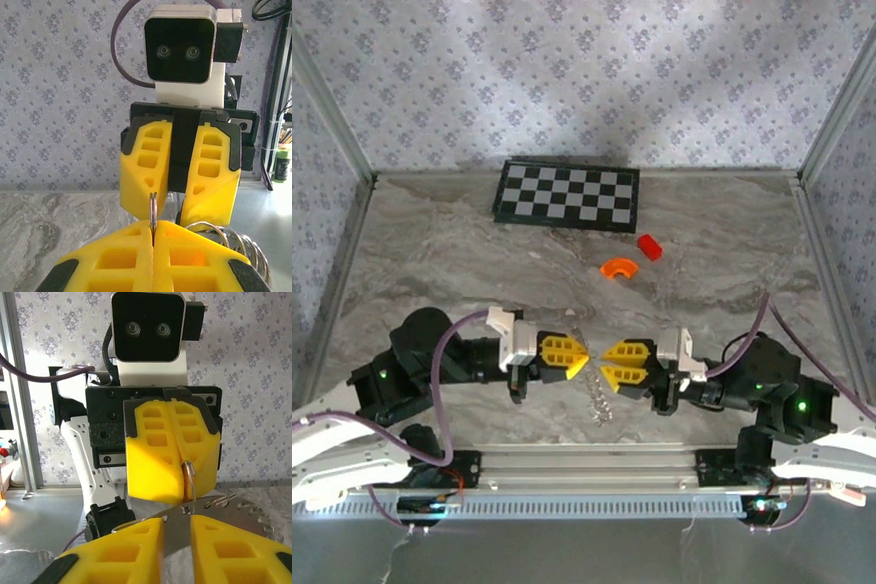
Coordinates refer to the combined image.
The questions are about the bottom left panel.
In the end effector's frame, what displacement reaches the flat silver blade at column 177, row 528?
right by 0.0 centimeters, then down by 1.2 centimeters, then forward by 1.1 centimeters
